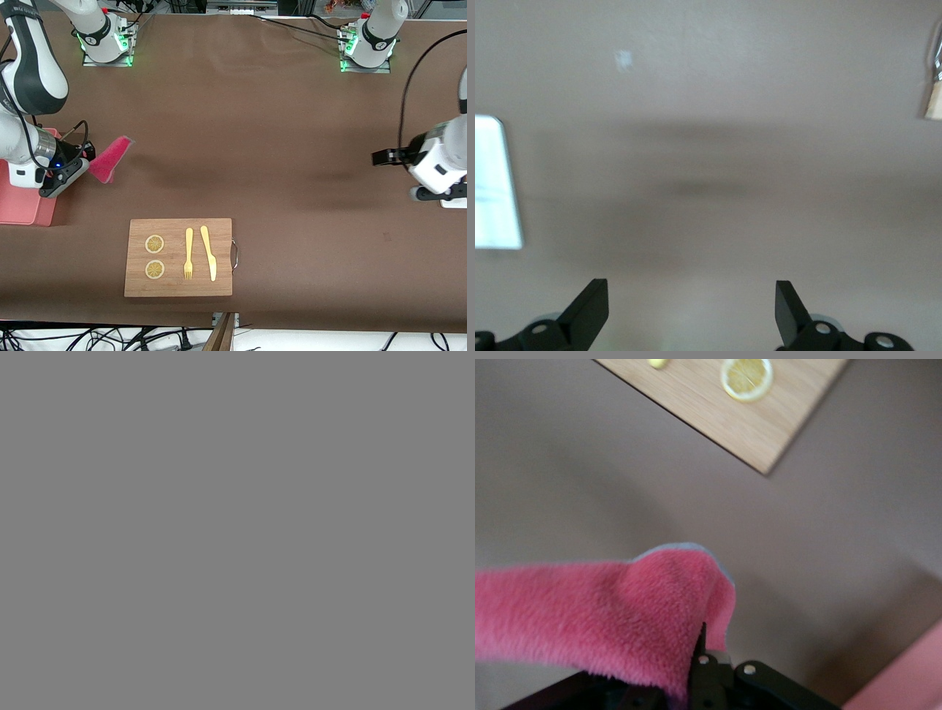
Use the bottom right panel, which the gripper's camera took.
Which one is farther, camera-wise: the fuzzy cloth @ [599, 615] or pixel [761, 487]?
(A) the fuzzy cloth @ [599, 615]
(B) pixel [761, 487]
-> B
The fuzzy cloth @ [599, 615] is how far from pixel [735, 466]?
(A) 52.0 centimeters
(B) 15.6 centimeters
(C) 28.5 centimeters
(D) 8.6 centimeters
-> C
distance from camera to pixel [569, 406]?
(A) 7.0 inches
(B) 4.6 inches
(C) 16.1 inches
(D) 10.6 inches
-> C
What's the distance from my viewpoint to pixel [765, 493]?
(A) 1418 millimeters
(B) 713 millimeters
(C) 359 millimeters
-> C
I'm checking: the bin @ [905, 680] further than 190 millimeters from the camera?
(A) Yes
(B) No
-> A
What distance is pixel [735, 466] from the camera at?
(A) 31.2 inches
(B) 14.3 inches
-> B
